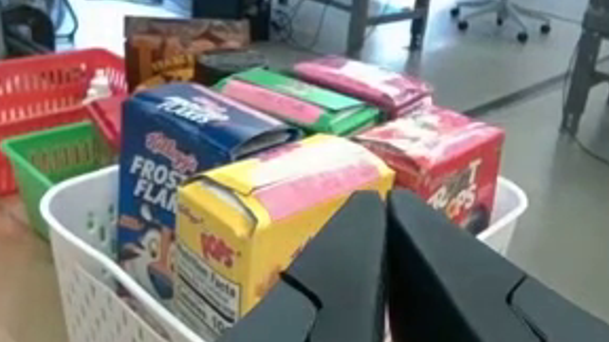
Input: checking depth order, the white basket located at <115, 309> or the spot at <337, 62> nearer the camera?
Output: The white basket located at <115, 309>.
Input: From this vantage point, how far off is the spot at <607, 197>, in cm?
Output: 198.4 cm.
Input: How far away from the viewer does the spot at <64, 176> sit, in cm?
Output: 43.5 cm.
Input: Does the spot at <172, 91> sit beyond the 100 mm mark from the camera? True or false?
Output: True.
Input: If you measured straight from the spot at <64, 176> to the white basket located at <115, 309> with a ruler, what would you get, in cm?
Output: 19.4 cm.
